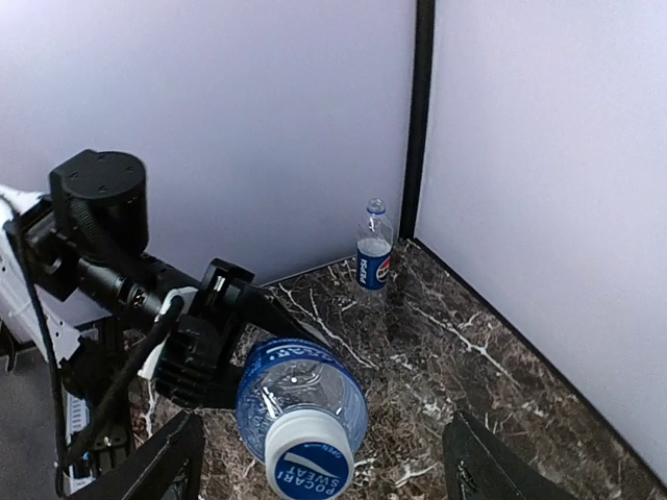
> Give the coordinates of the bottle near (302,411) relative to where the fingertips meet when the gripper is closed, in centimetres, camera axes x forward, y right, z down.
(2.5, -0.8, 0.6)
